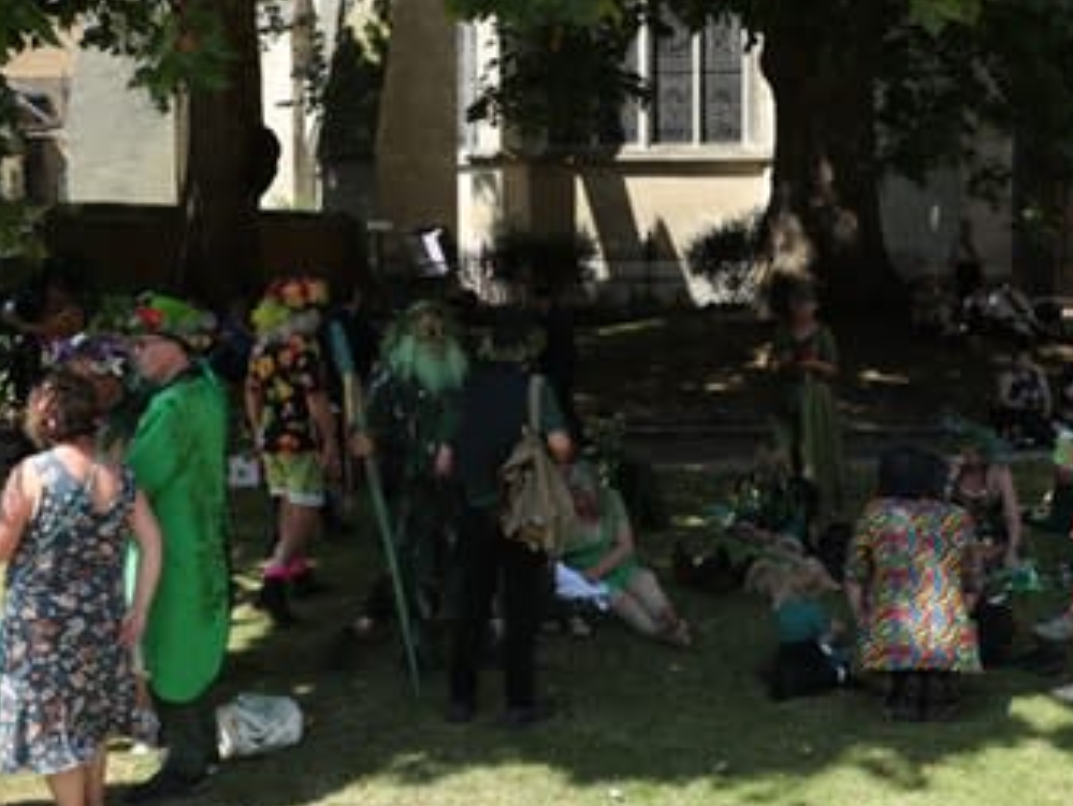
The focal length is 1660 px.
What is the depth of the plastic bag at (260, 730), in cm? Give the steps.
Edge pixels: (216, 726), (306, 726)
True size ≈ 38.0 cm
Apparent size = 306 − 216 = 90 px
Distance = focal length × true size / apparent size = 1660 × 38.0 / 90 = 700.9 cm
